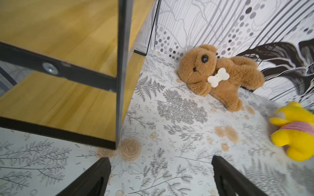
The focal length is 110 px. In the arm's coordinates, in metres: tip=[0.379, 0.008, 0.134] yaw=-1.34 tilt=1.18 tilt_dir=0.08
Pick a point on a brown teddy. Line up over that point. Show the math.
Brown teddy: pixel (217, 74)
Spot straight below the gripper: (134, 177)
Gap right in the image ≈ 0.197 m
Gap up in the image ≈ 0.231 m
Image right, in the arm's axes = (cos(yaw), sin(yaw)) = (cos(-1.34), sin(-1.34)) = (0.229, -0.973)
Image up, in the arm's axes = (-sin(yaw), cos(yaw)) = (0.973, 0.229)
Move = gap right * image right + gap up * image up = 0.197 * (0.229, -0.973) + 0.231 * (0.973, 0.229) = (0.270, -0.139) m
Goal = tip + move = (0.379, 0.008) + (0.270, -0.139) = (0.649, -0.131) m
Length of the move = sqrt(0.270^2 + (-0.139)^2) = 0.304 m
Lined up already (within 0.02 m)? 0.304 >= 0.02, so no
